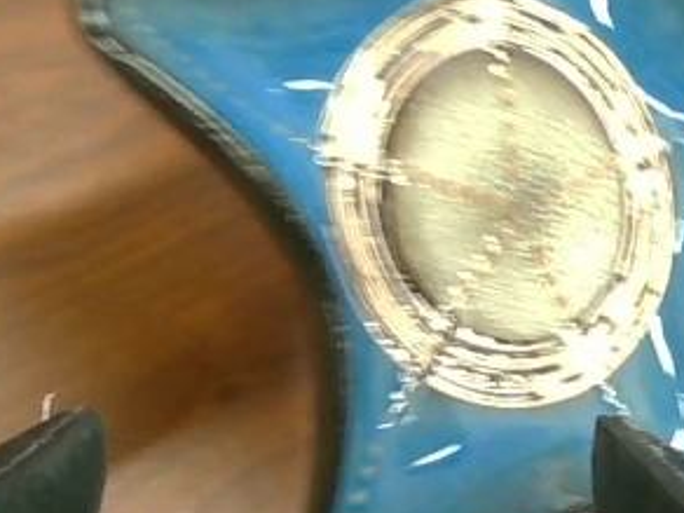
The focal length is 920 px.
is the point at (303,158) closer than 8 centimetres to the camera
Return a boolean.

false

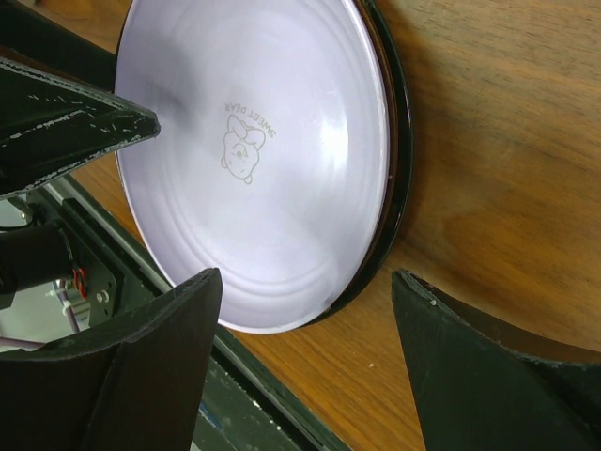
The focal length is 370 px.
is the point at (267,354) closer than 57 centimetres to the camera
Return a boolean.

true

